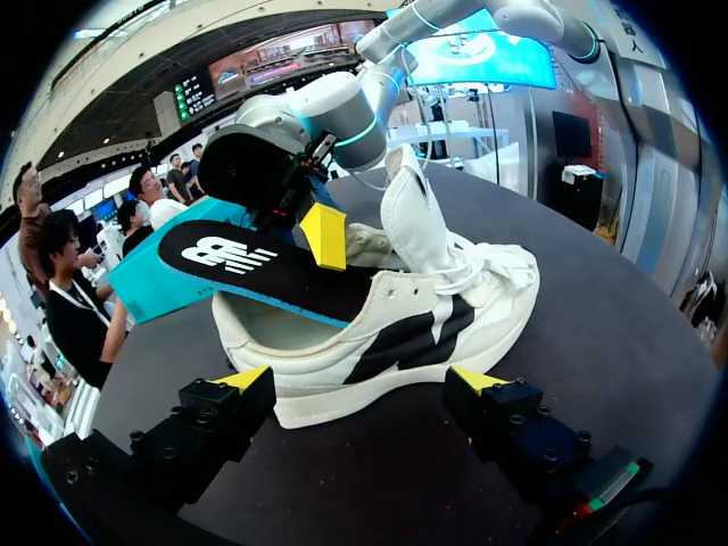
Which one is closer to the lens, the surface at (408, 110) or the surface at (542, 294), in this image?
Closer: the surface at (542, 294)
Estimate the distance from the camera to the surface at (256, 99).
The surface at (256, 99) sits about 243 mm away.
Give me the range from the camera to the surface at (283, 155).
About 176 mm from the camera.
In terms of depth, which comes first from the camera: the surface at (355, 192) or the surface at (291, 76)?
The surface at (355, 192) is nearer.
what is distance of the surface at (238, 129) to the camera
I'd estimate 147 mm.
